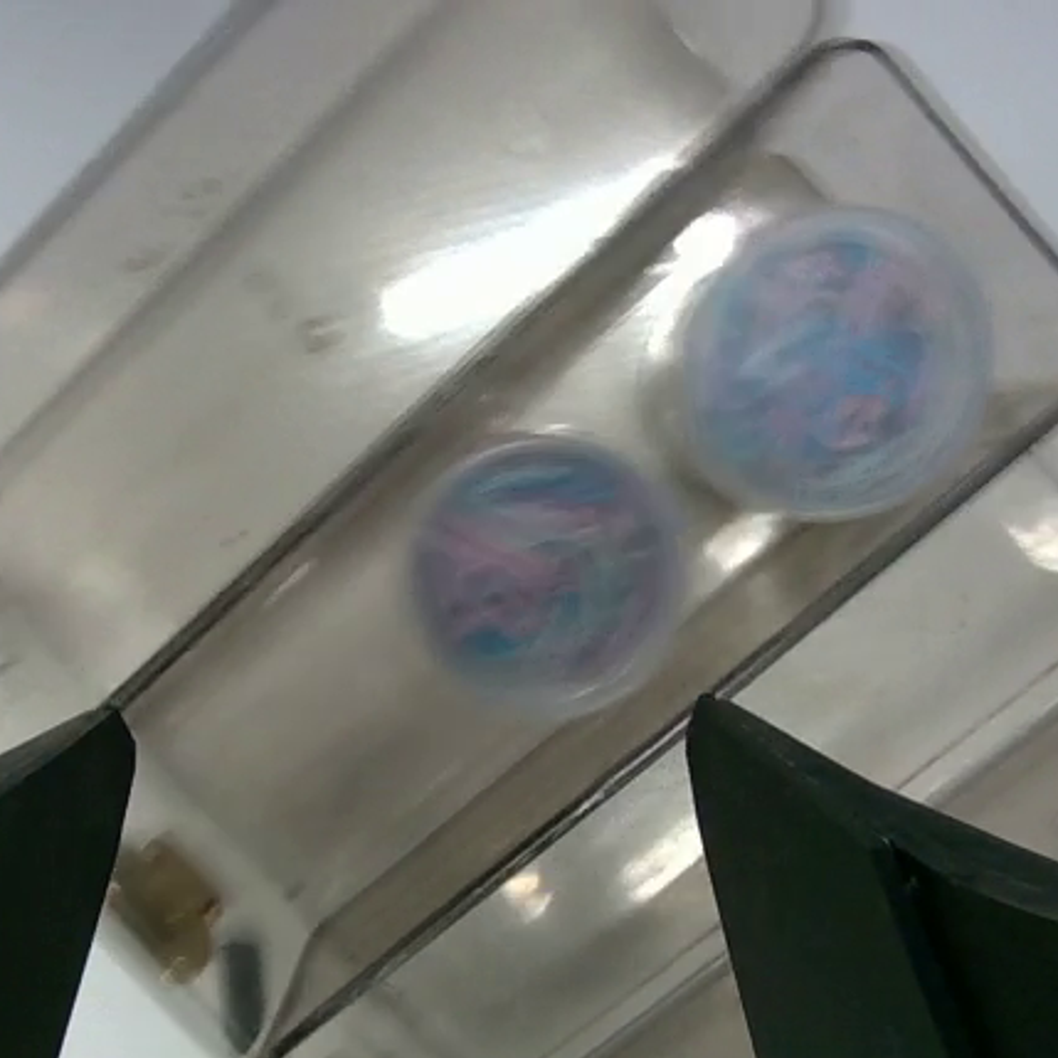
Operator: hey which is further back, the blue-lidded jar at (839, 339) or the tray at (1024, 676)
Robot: The tray lies farther out.
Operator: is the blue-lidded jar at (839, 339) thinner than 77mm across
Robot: yes
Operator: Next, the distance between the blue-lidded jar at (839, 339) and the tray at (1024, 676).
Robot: The distance is about 10.9cm.
